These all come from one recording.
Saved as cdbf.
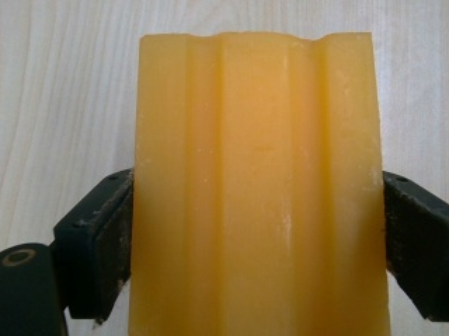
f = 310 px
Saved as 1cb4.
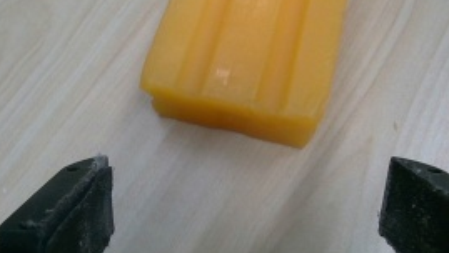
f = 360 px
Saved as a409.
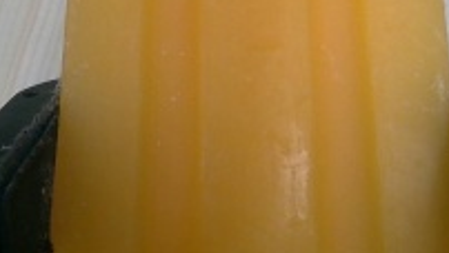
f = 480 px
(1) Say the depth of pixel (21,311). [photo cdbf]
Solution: 5.0 cm.
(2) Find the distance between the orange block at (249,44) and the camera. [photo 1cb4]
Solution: 14.1 cm.
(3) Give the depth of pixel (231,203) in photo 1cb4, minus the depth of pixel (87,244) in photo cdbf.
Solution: 8.6 cm.
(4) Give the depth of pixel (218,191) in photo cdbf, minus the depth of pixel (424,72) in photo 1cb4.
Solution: -9.1 cm.
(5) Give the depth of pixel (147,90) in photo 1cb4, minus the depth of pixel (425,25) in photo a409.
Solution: 5.9 cm.
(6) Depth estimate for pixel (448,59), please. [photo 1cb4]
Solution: 17.1 cm.
